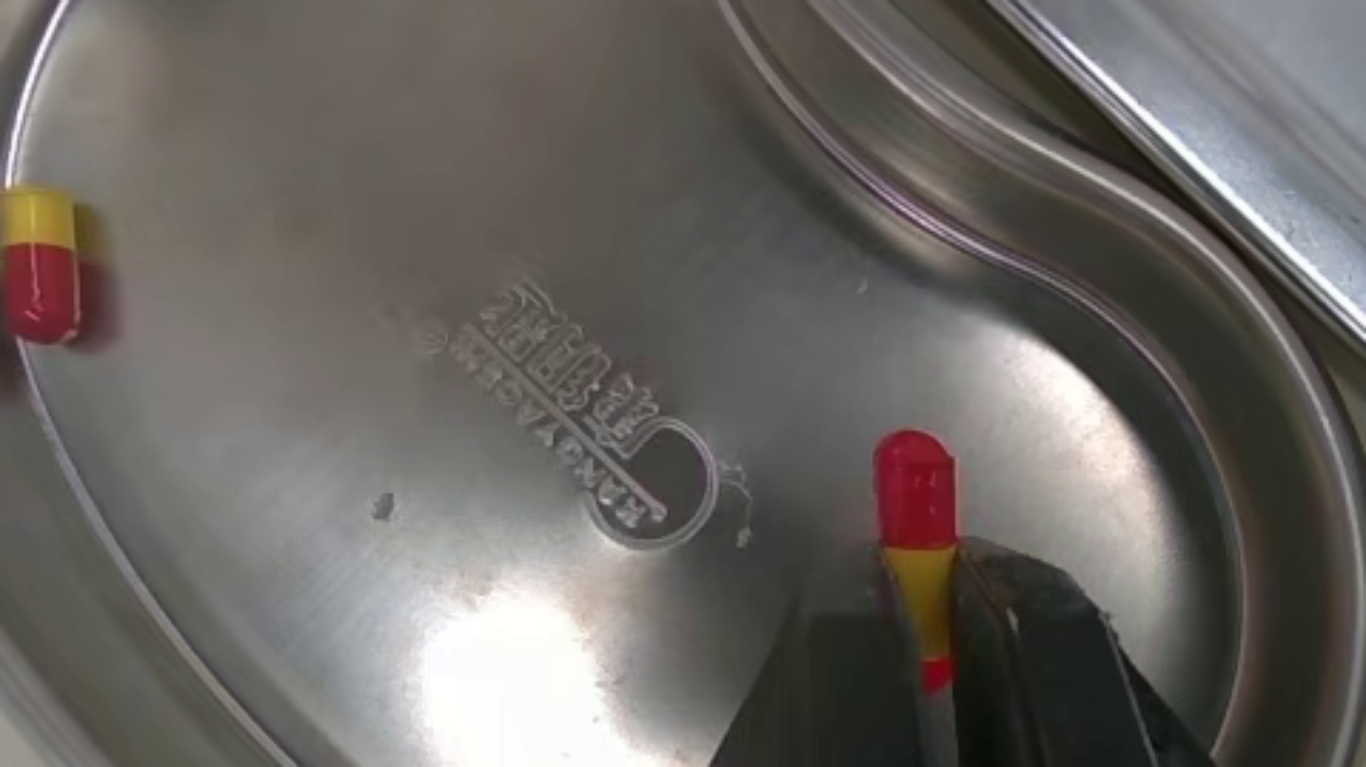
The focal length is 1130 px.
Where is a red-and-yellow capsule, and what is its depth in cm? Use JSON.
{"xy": [913, 469], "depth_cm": 11.2}
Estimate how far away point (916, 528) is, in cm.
10.5
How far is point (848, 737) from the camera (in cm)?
6.8
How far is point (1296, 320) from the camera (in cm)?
11.9
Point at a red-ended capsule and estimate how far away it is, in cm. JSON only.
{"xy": [38, 215], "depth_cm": 12.9}
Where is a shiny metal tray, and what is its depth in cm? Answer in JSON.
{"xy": [540, 220], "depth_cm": 13.9}
